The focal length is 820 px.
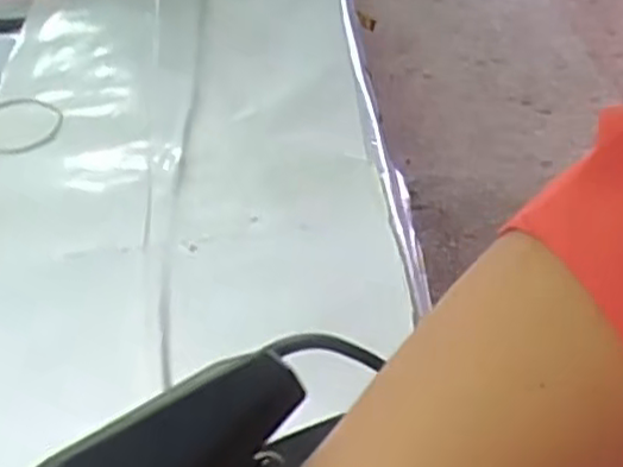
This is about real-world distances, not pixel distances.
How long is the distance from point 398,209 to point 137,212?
0.134 meters

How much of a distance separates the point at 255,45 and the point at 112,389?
25.1 centimetres

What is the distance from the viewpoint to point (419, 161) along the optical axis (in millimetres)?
1160

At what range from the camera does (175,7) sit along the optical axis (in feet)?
1.754

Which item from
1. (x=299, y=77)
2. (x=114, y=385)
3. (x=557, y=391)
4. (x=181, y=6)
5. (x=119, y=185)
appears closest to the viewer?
(x=557, y=391)

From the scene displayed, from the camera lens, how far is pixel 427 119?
44.98 inches

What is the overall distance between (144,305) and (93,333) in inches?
1.01

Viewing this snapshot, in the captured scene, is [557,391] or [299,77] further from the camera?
[299,77]

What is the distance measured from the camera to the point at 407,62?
1127 millimetres

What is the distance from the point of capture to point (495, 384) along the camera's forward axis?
202 mm

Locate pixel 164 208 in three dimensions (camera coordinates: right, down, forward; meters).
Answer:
(-0.076, -0.013, 0.426)

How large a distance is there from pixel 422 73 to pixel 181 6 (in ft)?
2.103

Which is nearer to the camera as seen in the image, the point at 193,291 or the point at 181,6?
the point at 193,291

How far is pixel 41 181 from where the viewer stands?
457 millimetres

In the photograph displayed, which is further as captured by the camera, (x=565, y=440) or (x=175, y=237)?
(x=175, y=237)

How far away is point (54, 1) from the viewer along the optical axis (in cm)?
60.1

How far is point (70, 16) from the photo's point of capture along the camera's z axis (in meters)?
0.586

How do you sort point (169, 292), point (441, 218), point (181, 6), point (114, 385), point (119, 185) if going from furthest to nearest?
point (441, 218), point (181, 6), point (119, 185), point (169, 292), point (114, 385)

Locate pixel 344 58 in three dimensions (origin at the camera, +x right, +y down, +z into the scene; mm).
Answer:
(20, -107, 498)

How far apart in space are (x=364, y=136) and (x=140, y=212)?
12.9 cm

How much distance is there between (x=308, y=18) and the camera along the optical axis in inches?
20.88

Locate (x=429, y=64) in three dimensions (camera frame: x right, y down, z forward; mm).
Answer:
(163, -232, 1117)

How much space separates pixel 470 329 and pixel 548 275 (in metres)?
0.026
